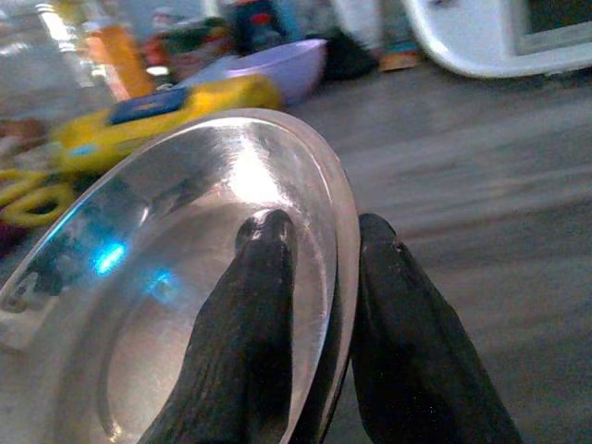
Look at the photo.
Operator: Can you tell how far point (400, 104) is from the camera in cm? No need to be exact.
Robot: about 40 centimetres
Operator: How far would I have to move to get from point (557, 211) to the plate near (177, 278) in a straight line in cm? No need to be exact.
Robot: about 19 centimetres
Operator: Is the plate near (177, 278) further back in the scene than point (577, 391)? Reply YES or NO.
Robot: YES
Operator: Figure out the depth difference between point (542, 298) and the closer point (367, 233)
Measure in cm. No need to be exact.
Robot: about 7 centimetres
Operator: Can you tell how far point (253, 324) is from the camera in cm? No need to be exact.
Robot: about 6 centimetres
